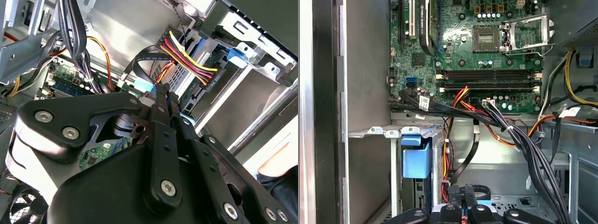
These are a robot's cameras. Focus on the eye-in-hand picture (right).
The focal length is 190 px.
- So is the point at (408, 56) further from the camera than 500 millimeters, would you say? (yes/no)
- No
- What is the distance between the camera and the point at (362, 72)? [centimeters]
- 23.9 centimeters
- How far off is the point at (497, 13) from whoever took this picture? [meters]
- 0.296 meters
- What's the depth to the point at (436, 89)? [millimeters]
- 314 millimeters
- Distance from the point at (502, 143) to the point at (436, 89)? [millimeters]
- 143 millimeters
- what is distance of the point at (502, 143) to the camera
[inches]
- 12.7 inches
